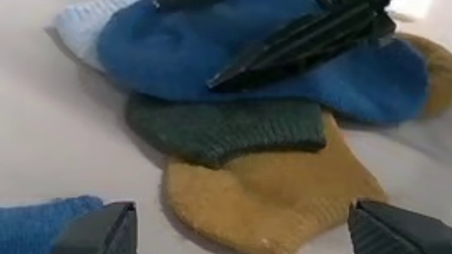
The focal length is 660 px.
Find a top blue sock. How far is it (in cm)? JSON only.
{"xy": [180, 48], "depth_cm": 29.9}
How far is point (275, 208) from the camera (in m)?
0.250
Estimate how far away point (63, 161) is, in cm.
24.9
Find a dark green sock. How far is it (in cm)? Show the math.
Pixel: (226, 127)
Endpoints: (131, 130), (325, 136)
Size in the image = √((325 - 131)² + (136 - 130)²) = 194 px
Physical size ≈ 8.2 cm
Distance from the camera = focal length × physical size / size in the image = 660 × 8.2 / 194 = 27.9 cm
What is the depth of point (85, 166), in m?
0.249
